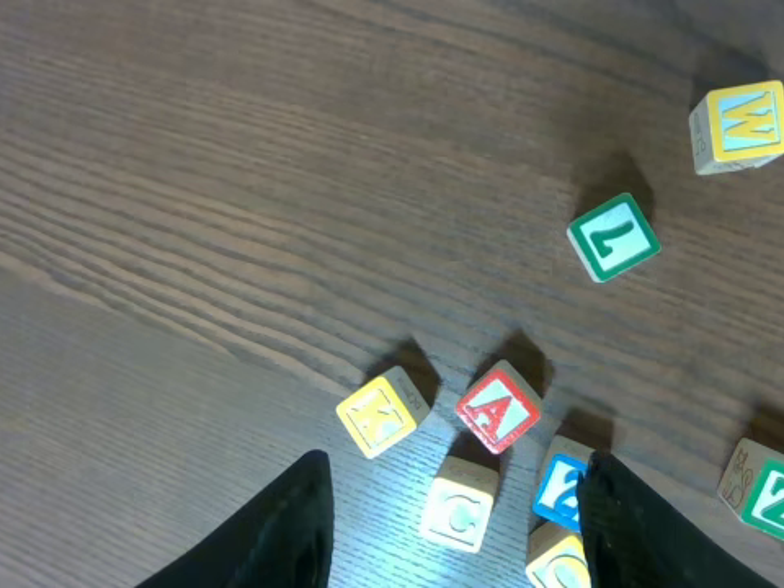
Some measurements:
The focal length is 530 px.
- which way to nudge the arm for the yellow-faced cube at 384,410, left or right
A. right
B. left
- B
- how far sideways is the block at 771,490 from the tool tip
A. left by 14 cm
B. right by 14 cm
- B
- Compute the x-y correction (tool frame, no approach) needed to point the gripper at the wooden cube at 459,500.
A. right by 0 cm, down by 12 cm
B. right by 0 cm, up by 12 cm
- A
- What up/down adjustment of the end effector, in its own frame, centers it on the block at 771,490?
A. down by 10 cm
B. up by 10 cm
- A
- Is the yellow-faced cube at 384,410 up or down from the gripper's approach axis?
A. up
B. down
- B
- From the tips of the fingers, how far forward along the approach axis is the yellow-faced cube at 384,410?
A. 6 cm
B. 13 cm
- B
